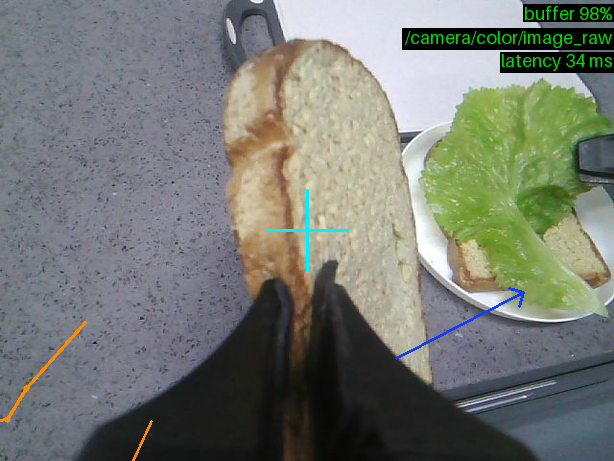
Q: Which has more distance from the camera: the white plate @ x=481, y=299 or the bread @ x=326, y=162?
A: white plate
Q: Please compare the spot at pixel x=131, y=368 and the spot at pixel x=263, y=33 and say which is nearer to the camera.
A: spot at pixel x=131, y=368
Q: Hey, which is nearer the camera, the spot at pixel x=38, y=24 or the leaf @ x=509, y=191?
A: leaf @ x=509, y=191
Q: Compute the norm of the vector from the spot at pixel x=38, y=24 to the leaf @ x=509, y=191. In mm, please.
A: 427
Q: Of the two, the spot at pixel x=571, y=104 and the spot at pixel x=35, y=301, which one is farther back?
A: spot at pixel x=571, y=104
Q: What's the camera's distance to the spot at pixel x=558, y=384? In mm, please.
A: 309
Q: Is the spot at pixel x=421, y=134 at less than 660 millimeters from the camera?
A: Yes.
